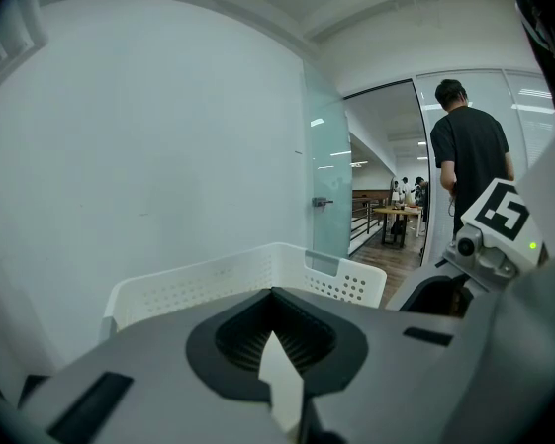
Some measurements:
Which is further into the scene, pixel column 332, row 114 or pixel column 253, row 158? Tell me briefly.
Pixel column 332, row 114 lies farther out.
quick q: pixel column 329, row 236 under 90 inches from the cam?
yes
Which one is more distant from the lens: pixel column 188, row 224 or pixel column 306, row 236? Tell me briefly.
Pixel column 306, row 236, I'd say.
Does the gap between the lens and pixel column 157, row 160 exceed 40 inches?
no
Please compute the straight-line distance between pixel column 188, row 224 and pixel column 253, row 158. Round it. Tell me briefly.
Around 21 inches.
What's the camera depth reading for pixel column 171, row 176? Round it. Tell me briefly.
Its depth is about 23 inches.
